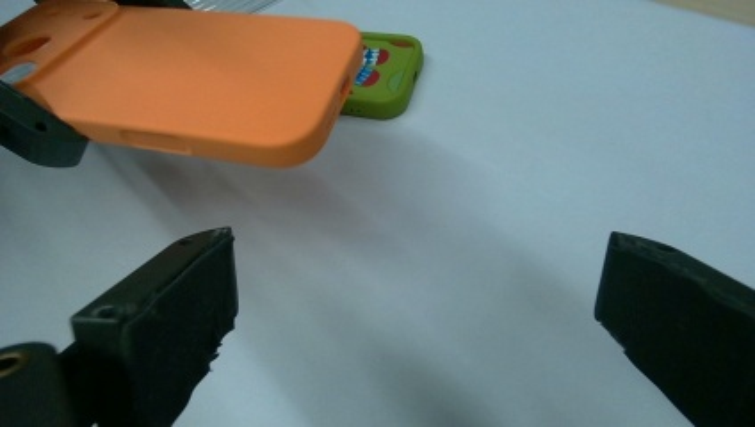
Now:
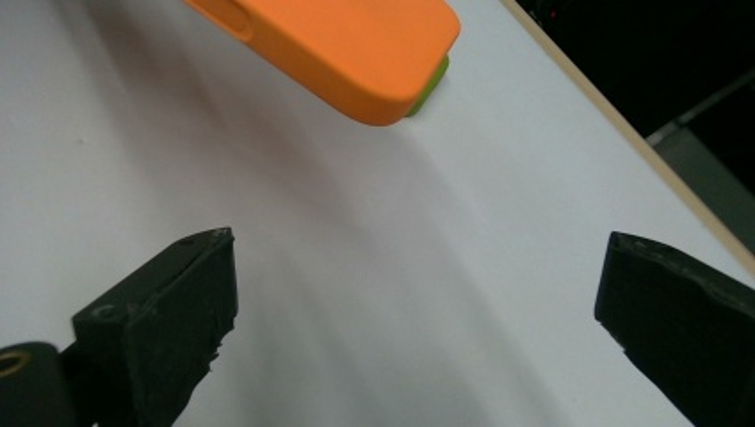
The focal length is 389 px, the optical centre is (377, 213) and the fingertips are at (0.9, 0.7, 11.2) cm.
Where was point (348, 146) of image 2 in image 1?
[350, 167]
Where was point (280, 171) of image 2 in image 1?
[300, 213]
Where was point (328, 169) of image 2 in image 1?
[339, 194]
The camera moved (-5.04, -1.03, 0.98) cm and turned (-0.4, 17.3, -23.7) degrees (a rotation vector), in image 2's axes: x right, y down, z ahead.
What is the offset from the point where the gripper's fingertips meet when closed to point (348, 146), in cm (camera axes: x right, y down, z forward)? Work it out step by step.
Match in image 1: (350, 167)
Lens distortion: small
Corrected for the turn = (350, 167) rotated by (0.4, -17.3, 23.7) degrees = (253, 129)
Disparity in x = 253 - 348 = -95 px
Pixels from centre = 253 - 377 = -124 px
Depth = (focal length × move right - pixels from centre × move ahead) / disparity = (389 × (-5.04) - (-124) × 0.98) / (-95) = (-1960.56 - (-121.52)) / (-95) = -1839.04 / (-95) = 19.4 cm
Right of the camera = (x - centre x) × depth / focal length = (348 - 377) × 19.4 / 389 = -1.4 cm
Down from the camera = (y - centre y) × depth / focal length = (146 - 213) × 19.4 / 389 = -3.3 cm
From the fingertips = (right, down, depth) - fingertips = (-1.4, -3.3, 19.4) - (0.9, 0.7, 11.2) = (-2.3, -4.0, 8.2) cm
Between the fingers? no
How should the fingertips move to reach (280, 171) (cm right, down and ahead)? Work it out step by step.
Match in image 1: (300, 213)
Lens distortion: small
Corrected for the turn = (300, 213) rotated by (0.4, -17.3, 23.7) degrees = (178, 150)
Disparity in x = 178 - 280 = -102 px
Pixels from centre = 178 - 377 = -199 px
Depth = (focal length × move right - pixels from centre × move ahead) / disparity = (389 × (-5.04) - (-199) × 0.98) / (-102) = (-1960.56 - (-195.02)) / (-102) = -1765.54 / (-102) = 17.3 cm
Right of the camera = (x - centre x) × depth / focal length = (280 - 377) × 17.3 / 389 = -4.3 cm
Down from the camera = (y - centre y) × depth / focal length = (171 - 213) × 17.3 / 389 = -1.9 cm
From the fingertips = (right, down, depth) - fingertips = (-4.3, -1.9, 17.3) - (0.9, 0.7, 11.2) = (-5.2, -2.6, 6.1) cm
Between the fingers? no
